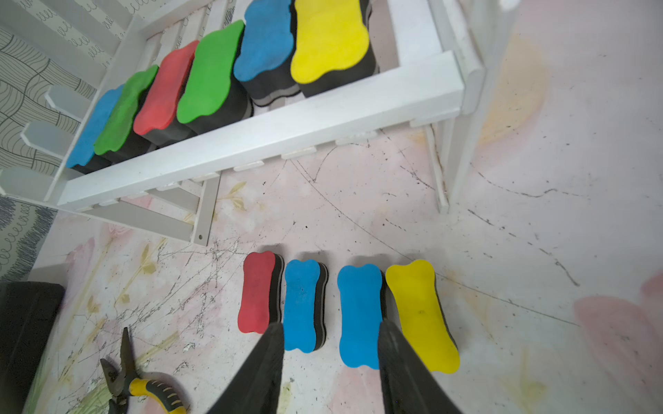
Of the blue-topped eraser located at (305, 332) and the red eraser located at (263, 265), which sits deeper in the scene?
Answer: Given the blue-topped eraser located at (305, 332) and the red eraser located at (263, 265), the farther one from the lens is the red eraser.
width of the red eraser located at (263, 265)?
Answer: In reality, the red eraser located at (263, 265) is 1.5 inches wide.
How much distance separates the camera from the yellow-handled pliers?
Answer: The camera sees the yellow-handled pliers at a depth of 10.1 inches.
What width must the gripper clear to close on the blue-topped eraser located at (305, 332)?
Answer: To grasp the blue-topped eraser located at (305, 332), the gripper must open about 1.4 inches.
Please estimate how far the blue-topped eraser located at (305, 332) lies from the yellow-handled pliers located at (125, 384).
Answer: As the crow flies, the blue-topped eraser located at (305, 332) to the yellow-handled pliers located at (125, 384) is 9.0 inches.
